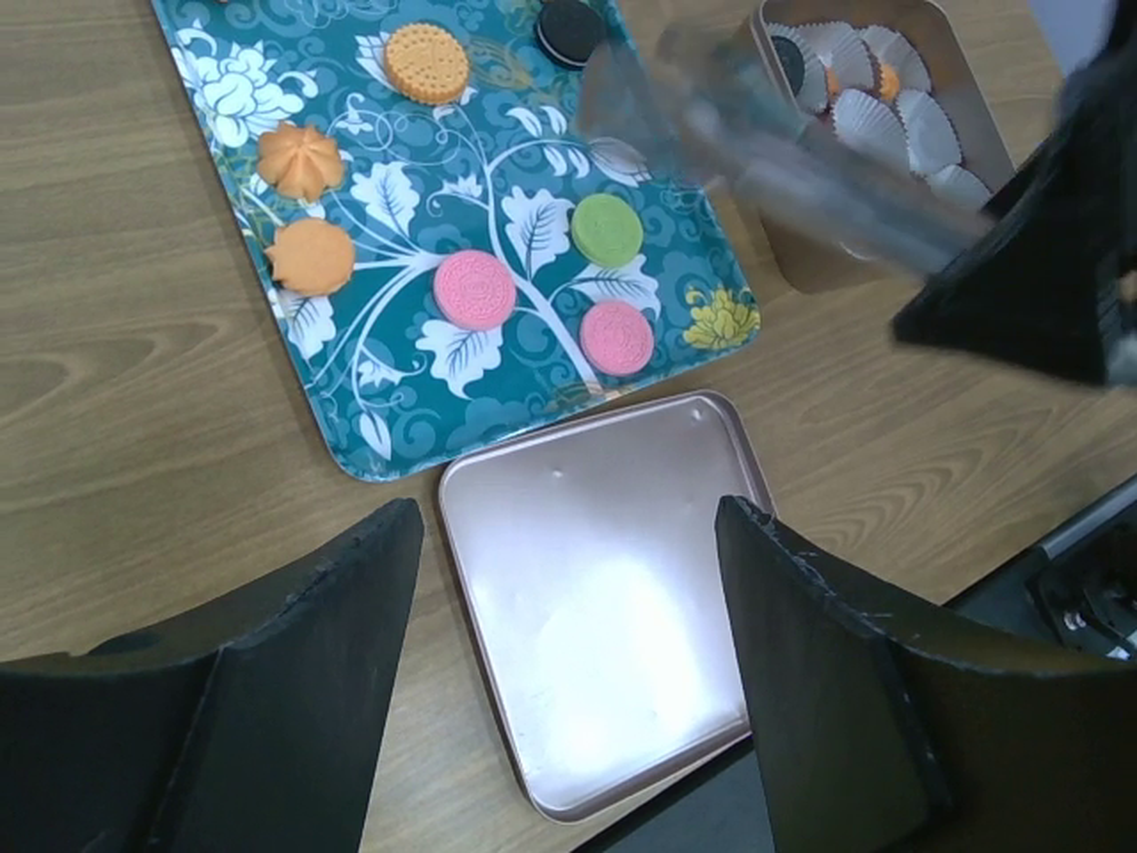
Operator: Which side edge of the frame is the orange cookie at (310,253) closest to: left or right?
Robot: left
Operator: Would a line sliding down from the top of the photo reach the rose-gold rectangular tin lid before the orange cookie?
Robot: no
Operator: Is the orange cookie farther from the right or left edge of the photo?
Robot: right
